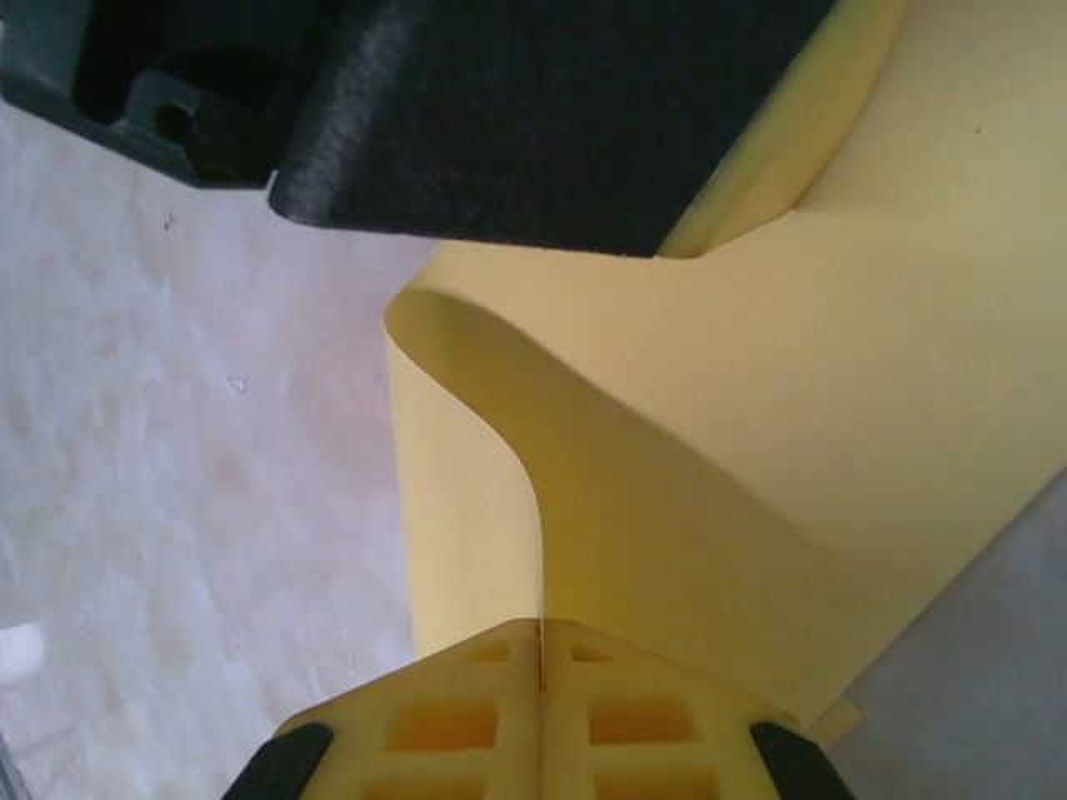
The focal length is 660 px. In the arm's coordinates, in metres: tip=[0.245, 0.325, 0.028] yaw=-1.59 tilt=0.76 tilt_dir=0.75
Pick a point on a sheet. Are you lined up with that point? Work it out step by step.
Sheet: at (801, 434)
Going straight down, the gripper lands at: (593, 628)
Error right in the image ≈ 0.033 m
Error up in the image ≈ 0.031 m
Image right, in the arm's axes = (cos(yaw), sin(yaw)) = (cos(-1.59), sin(-1.59)) = (-0.019, -1.000)
Image up, in the arm's axes = (-sin(yaw), cos(yaw)) = (1.000, -0.019)
Move = error right × image right + error up × image up = 0.033 × (-0.019, -1.000) + 0.031 × (1.000, -0.019) = (0.030, -0.034) m
New position = tip + move = (0.245, 0.325) + (0.030, -0.034) = (0.275, 0.291) m
Distance to move = √(0.030² + (-0.034)²) = 0.045 m
Lined up (within 0.02 m)? 0.045 ≥ 0.02, so no
